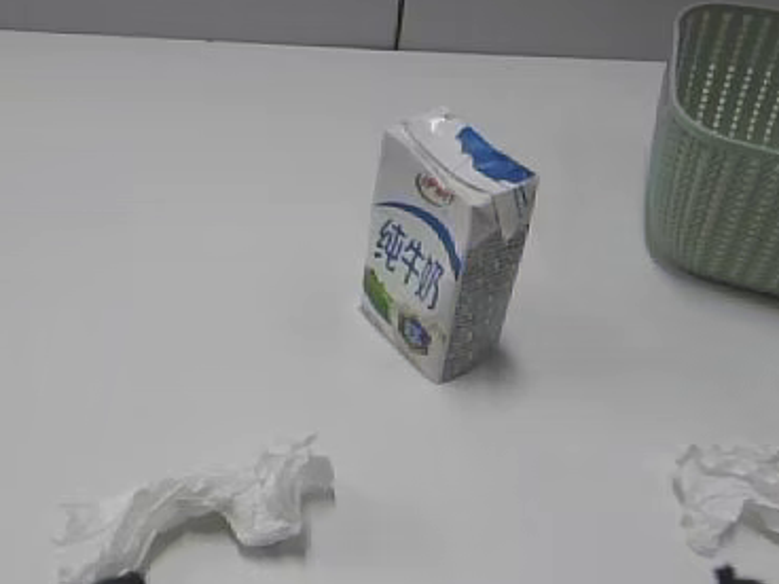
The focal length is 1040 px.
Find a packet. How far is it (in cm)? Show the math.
Position in the image: (447, 248)
Endpoints: (425, 376), (467, 123)
Size in pixels = sqrt((467 - 425)^2 + (376 - 123)^2) = 256 px
True size ≈ 11.3 cm
Distance from the camera = focal length * true size / size in pixels = 1040 * 11.3 / 256 = 45.9 cm
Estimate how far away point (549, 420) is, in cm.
46.5
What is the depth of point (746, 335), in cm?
51.9
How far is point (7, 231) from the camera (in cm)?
51.9
